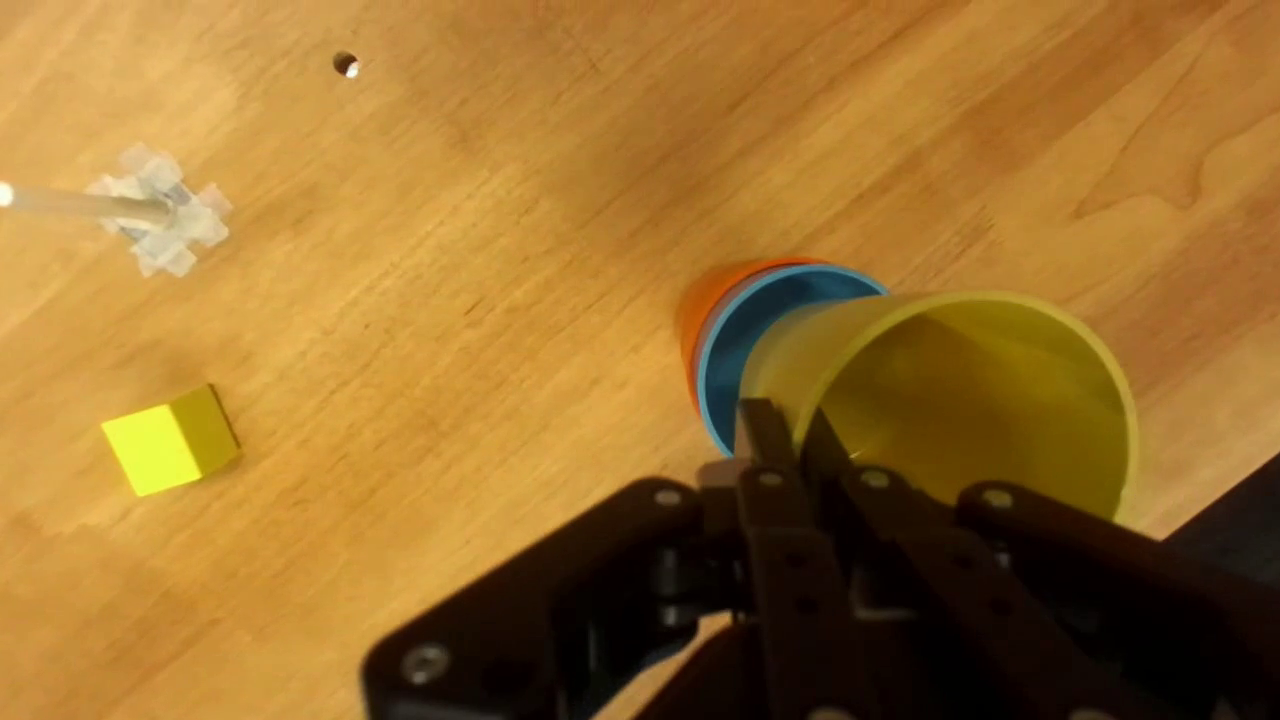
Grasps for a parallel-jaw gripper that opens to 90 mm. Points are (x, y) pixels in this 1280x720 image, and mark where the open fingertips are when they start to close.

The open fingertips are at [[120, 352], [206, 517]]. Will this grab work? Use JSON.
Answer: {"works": true}

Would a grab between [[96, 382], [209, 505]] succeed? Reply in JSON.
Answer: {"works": true}

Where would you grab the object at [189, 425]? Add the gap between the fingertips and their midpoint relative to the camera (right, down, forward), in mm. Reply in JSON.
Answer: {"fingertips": [[136, 349], [249, 501]], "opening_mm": 80, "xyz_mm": [-196, 28, 321]}

